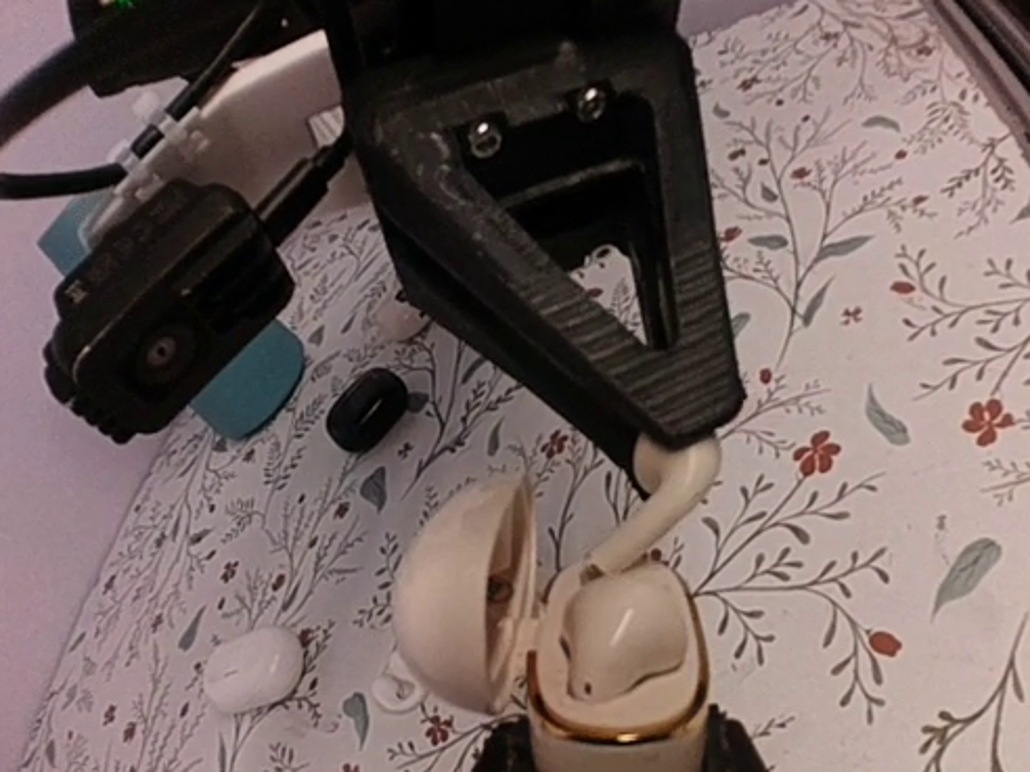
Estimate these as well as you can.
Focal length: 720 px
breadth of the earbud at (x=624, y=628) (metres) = 0.014
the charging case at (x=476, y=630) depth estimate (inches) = 2.8
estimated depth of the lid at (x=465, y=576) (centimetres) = 7.7
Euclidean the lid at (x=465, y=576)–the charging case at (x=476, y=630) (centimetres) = 0.7
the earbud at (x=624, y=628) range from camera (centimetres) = 7.8
